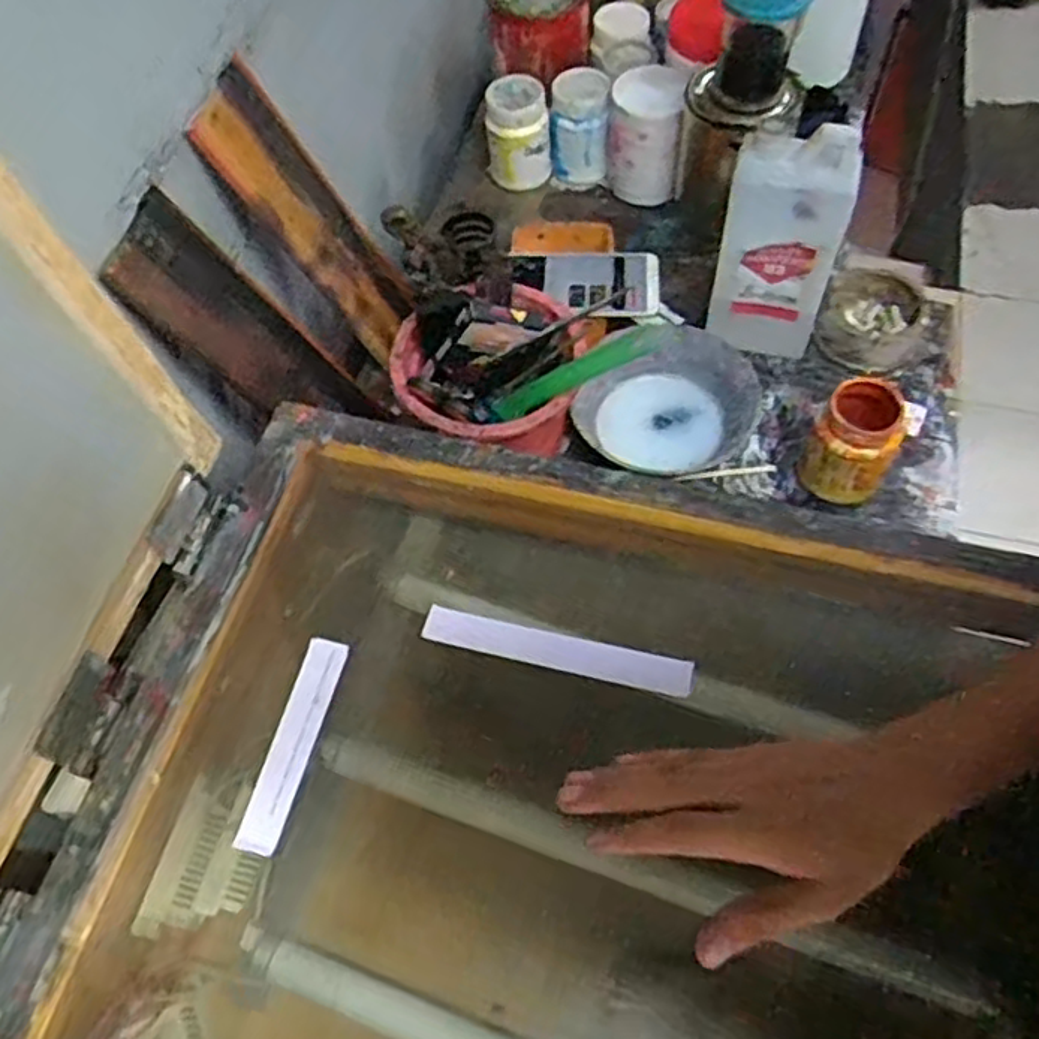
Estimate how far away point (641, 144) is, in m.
0.88
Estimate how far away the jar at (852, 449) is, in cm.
70.4
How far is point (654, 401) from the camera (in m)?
0.73
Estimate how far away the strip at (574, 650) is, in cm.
52.8
